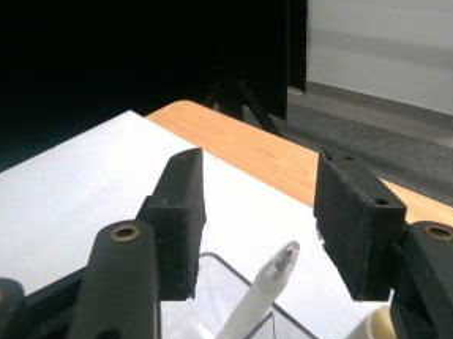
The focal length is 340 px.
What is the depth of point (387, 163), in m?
1.360
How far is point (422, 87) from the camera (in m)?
1.458
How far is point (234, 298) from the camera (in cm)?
16.6
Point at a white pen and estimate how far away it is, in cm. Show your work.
Location: (270, 279)
Endpoints: (248, 290), (271, 305)
Apparent size = √((271 - 248)² + (305 - 290)²) = 27 px
Real size ≈ 1.0 cm
Distance = focal length · real size / apparent size = 340 · 1.0 / 27 = 12.6 cm
